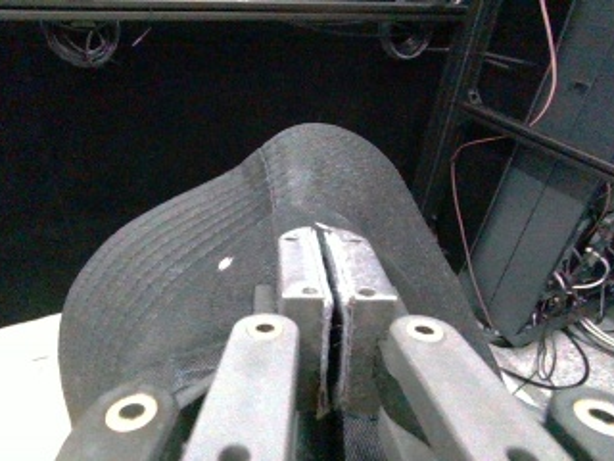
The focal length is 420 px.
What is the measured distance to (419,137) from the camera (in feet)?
4.790

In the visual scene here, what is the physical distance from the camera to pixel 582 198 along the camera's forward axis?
1169 mm

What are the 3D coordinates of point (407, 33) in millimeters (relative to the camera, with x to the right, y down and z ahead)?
(283, -558, 1199)

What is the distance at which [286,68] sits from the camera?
1091mm

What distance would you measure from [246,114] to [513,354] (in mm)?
1208

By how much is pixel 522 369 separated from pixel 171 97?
138.4 cm

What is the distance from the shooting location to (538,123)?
3.966 feet

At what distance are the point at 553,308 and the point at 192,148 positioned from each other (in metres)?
1.329

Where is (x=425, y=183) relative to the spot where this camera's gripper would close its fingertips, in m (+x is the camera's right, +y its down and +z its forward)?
(0.400, -0.168, 1.348)

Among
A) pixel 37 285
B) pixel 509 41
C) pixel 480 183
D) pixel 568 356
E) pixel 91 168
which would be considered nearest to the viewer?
pixel 91 168

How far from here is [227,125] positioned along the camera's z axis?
3.633 ft

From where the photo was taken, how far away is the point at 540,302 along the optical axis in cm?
141.8

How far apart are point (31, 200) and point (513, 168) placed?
1335mm

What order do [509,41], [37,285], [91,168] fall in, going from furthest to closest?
[509,41] > [37,285] > [91,168]

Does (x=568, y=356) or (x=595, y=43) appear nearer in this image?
(x=595, y=43)

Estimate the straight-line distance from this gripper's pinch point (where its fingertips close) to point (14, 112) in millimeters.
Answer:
1005

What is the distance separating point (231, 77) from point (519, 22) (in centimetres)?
80.1

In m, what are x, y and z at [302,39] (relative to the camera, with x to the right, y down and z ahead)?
(-0.014, -0.488, 1.064)

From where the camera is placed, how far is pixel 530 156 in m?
1.244

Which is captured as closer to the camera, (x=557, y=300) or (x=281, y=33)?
(x=281, y=33)

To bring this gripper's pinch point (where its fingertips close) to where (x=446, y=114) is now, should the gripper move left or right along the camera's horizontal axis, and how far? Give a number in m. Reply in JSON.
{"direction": "right", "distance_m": 0.431}

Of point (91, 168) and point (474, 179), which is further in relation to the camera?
point (474, 179)

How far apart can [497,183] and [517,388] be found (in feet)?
2.107

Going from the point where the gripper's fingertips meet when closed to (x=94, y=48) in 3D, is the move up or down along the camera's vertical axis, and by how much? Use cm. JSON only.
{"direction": "up", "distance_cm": 38.7}

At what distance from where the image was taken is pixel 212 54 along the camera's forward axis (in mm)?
981

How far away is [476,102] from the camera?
4.239 ft

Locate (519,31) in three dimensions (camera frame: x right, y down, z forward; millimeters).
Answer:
(579, -545, 1180)
